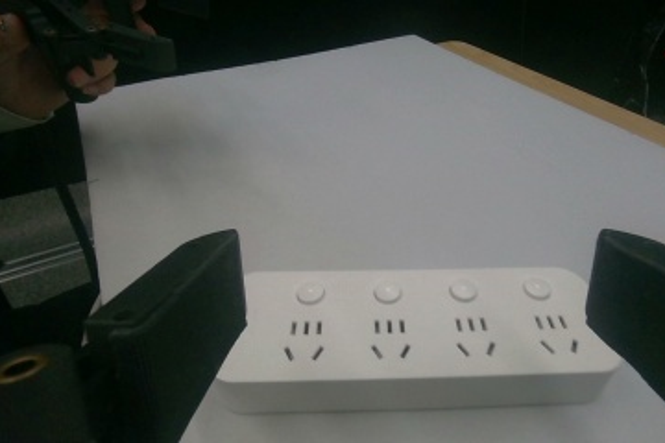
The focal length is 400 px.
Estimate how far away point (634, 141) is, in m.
0.421
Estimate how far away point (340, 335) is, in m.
0.199
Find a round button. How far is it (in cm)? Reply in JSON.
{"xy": [311, 290], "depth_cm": 21.8}
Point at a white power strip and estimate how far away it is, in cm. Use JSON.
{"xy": [366, 340], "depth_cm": 19.7}
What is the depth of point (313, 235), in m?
0.298
